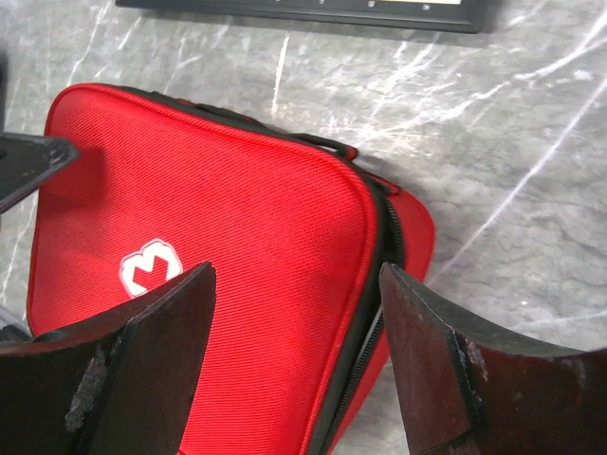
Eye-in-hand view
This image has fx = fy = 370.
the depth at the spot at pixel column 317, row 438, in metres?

0.198 m

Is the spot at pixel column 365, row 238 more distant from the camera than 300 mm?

No

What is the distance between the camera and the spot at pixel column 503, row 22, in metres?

0.222 m

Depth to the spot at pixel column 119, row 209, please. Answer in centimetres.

24.2 cm

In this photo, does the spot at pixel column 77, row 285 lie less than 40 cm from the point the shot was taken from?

Yes

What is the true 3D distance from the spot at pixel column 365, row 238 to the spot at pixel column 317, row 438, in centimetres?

11.3 cm

